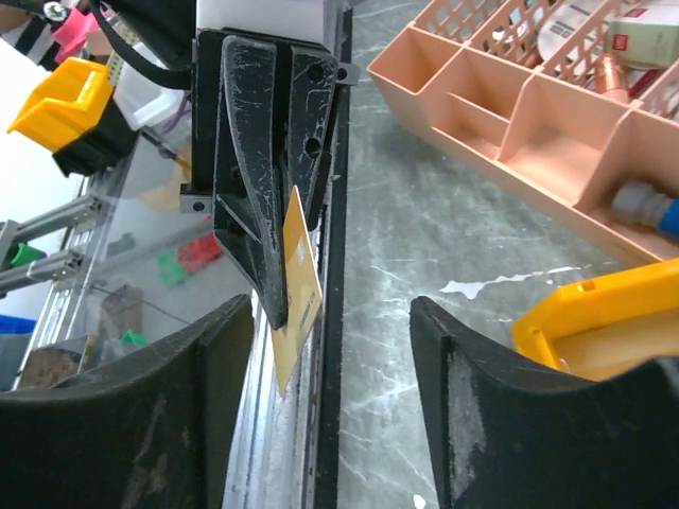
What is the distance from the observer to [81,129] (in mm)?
740

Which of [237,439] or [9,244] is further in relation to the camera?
[9,244]

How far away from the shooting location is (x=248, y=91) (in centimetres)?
17.6

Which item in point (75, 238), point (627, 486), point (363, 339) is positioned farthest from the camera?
point (75, 238)

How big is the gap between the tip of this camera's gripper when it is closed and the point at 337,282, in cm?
29.7

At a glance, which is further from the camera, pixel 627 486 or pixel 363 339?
pixel 363 339

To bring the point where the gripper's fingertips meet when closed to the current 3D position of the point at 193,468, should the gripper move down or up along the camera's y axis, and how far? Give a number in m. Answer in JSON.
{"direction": "down", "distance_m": 0.018}

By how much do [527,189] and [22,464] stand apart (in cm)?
37.1

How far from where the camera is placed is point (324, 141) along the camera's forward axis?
19.6 cm

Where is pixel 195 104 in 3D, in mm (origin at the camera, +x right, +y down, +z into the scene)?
(-68, -66, 185)

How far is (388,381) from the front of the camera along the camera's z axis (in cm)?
37.2

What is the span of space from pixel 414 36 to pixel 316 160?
1.019 feet

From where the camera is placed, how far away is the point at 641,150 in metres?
0.297

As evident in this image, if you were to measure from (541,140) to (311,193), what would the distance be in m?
0.268

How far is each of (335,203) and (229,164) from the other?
0.307m

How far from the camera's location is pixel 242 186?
19.8 centimetres

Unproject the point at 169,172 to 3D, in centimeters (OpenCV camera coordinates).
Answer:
(-31.5, -14.0, 73.3)

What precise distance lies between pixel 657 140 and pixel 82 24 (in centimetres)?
138.4

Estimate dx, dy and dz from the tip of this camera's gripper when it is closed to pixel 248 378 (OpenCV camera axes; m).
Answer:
(-0.022, 0.015, -0.044)

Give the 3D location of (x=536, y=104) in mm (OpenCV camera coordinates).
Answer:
(158, -123, 346)

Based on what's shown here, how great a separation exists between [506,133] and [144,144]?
72.3 cm

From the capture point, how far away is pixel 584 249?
0.340 meters

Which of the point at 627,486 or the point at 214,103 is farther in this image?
the point at 214,103

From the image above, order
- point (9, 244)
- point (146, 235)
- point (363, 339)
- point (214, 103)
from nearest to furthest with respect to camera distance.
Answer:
point (214, 103), point (363, 339), point (146, 235), point (9, 244)

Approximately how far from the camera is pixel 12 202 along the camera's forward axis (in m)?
1.704

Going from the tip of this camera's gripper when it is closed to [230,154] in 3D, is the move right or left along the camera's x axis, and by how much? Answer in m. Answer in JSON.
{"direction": "left", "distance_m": 0.050}

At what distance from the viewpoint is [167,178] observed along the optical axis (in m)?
0.728
